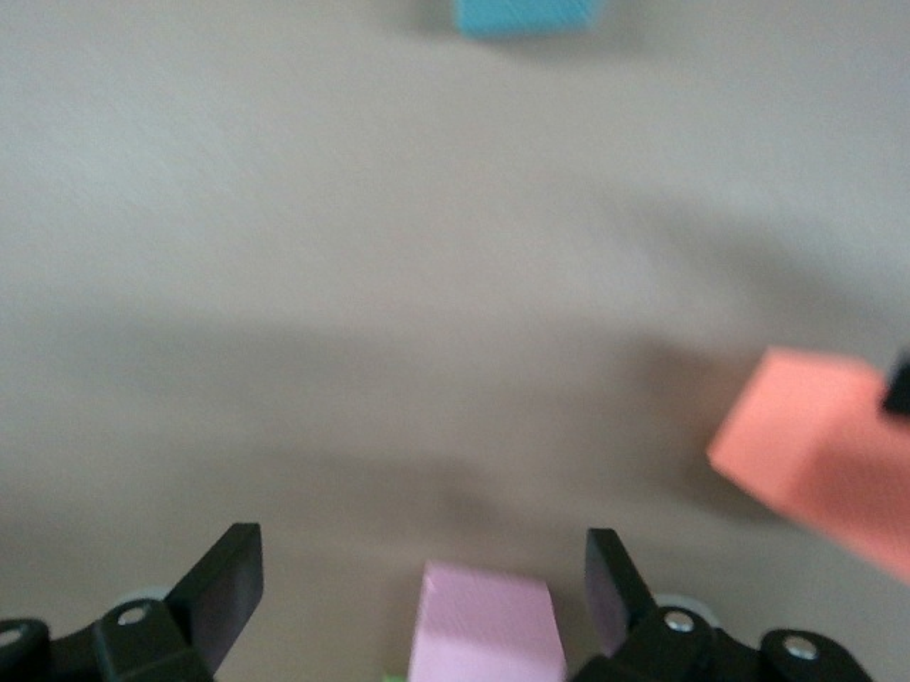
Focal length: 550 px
In the camera picture, the vertical way to aim at the pink block located at (479, 630) is down.
Compared with the jaws, the pink block located at (479, 630) is off to the right.
The straight-line distance between the gripper tips and the orange block located at (816, 463) is 0.143 meters.
The gripper's remaining advance to be level with the pink block located at (479, 630) is 0.052 meters.
